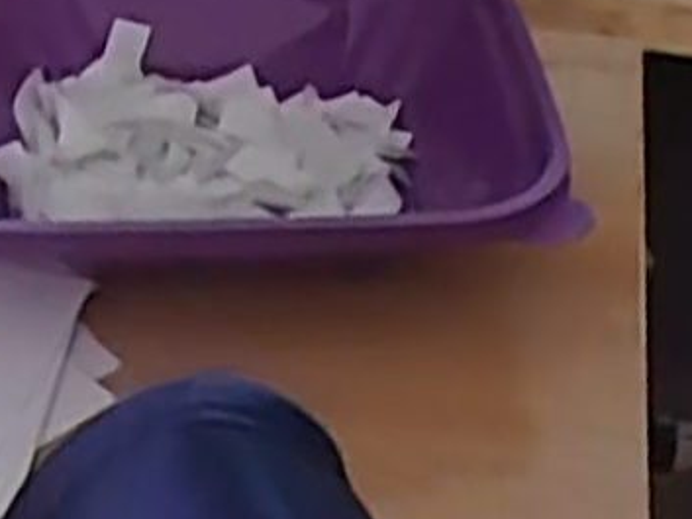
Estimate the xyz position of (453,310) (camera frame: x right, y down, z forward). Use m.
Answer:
(0.029, 0.014, 0.405)

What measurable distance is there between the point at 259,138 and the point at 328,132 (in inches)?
1.06

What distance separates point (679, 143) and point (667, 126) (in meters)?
0.011

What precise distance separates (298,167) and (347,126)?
41 mm

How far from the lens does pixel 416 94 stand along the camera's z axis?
48.5 cm

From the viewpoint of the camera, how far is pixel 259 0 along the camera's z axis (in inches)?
19.20

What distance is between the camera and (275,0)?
48.8cm

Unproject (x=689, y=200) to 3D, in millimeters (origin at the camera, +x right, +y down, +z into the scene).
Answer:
(181, -31, 775)

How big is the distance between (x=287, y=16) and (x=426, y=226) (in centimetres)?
14.3

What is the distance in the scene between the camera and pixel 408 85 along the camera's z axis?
0.487 meters

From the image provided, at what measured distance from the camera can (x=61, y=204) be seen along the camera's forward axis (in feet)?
1.381

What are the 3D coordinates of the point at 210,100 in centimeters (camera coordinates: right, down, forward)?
(-4.2, -5.0, 47.1)

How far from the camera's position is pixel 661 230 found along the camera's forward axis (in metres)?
0.782

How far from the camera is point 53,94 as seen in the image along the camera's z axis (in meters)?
0.466

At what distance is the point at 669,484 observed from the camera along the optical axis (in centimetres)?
116.5

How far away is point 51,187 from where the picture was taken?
428mm

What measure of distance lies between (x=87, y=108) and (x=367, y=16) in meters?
0.095

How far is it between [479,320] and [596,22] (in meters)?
0.159
